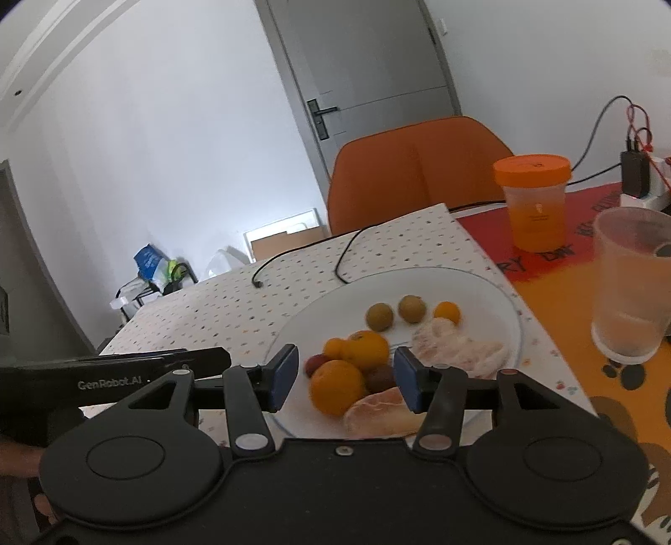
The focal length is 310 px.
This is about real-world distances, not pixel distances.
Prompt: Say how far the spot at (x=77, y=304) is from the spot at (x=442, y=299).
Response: ~309.1 centimeters

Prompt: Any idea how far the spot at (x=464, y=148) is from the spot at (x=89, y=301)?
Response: ~296.1 centimeters

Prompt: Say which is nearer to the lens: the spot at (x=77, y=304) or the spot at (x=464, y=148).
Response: The spot at (x=464, y=148)

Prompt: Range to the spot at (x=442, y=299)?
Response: ~28.2 centimeters

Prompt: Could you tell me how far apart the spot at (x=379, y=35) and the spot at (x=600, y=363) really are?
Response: ~175.4 centimeters

